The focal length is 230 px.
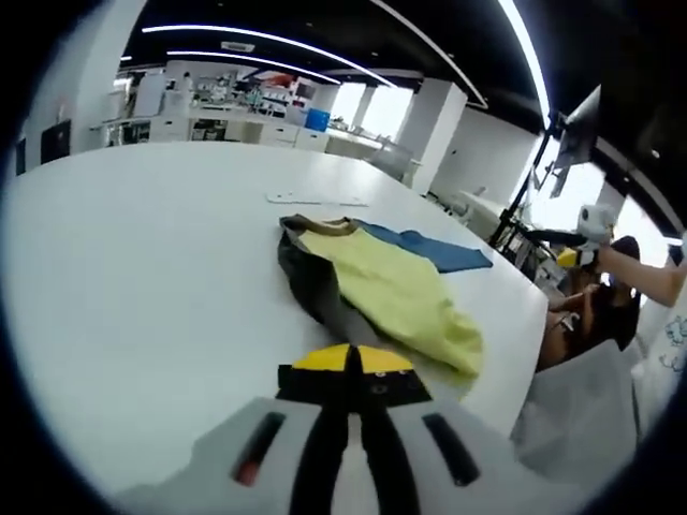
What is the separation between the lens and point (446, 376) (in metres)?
0.232

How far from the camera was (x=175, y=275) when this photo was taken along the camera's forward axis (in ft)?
0.723

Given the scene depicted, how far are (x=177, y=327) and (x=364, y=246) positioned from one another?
33.0 centimetres

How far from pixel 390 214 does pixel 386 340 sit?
437 mm

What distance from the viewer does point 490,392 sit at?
22.0cm

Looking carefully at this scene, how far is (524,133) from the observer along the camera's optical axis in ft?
10.603

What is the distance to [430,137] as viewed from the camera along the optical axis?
12.259ft

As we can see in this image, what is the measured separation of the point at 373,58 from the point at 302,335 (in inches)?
219.08

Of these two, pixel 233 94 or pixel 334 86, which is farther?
pixel 334 86

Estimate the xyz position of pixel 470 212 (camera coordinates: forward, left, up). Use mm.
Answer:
(2376, -1397, 446)

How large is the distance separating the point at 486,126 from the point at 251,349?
5578mm

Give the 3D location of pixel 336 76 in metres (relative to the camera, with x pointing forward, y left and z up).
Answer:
(5.552, 0.484, 5.476)

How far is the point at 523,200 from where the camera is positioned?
821 millimetres

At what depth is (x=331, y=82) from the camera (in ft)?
18.995

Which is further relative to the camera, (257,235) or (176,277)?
(257,235)

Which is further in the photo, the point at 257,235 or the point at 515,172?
the point at 515,172

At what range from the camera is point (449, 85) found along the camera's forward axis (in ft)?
10.419
